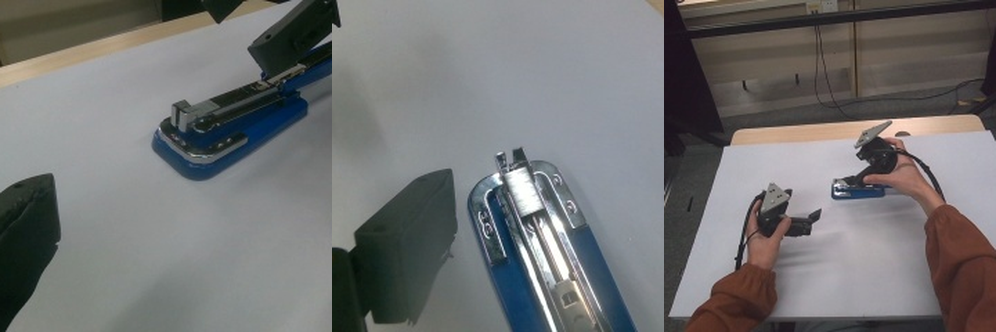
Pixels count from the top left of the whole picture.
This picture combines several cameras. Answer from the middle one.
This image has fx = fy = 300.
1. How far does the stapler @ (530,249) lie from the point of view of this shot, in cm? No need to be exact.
13 centimetres
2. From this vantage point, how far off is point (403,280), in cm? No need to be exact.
7 centimetres
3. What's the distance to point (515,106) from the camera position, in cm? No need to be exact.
22 centimetres
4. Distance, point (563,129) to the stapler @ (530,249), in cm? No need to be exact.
10 centimetres
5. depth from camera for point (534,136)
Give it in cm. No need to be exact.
20 centimetres
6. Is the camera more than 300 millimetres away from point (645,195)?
no
